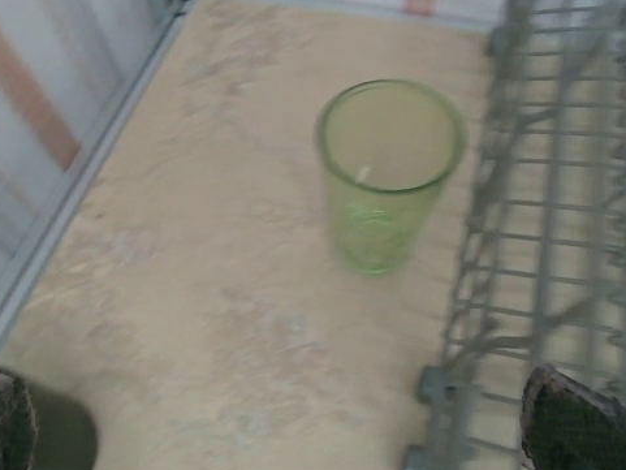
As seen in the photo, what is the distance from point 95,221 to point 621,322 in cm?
42.3

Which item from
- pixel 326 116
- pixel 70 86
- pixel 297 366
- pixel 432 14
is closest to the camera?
pixel 326 116

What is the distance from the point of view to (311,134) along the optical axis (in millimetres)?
472

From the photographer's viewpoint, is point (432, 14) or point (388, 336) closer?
point (388, 336)

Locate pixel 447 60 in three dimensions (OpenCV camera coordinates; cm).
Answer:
(13.2, -17.3, 51.1)

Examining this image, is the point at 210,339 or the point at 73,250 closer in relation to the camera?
the point at 210,339

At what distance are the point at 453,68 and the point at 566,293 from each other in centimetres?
24.1

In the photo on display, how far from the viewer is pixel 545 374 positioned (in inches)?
3.54

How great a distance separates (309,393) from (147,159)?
0.847 feet

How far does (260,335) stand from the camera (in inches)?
15.18

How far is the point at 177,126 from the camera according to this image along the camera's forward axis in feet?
1.58

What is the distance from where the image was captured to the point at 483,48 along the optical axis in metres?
0.52

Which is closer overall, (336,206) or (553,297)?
(336,206)

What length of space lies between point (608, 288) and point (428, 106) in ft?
0.68

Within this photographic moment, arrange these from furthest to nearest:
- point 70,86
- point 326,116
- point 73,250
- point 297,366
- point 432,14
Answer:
1. point 432,14
2. point 70,86
3. point 73,250
4. point 297,366
5. point 326,116

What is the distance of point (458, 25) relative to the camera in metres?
0.53

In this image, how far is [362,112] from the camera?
327 mm

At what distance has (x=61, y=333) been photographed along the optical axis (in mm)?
387

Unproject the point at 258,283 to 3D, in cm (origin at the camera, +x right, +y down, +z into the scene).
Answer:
(-4.4, 3.8, 40.5)

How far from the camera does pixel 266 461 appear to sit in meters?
0.34

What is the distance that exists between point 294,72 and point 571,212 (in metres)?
0.28

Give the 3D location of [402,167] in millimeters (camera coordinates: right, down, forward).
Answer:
(62, -48, 363)

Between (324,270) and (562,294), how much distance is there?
17.6cm
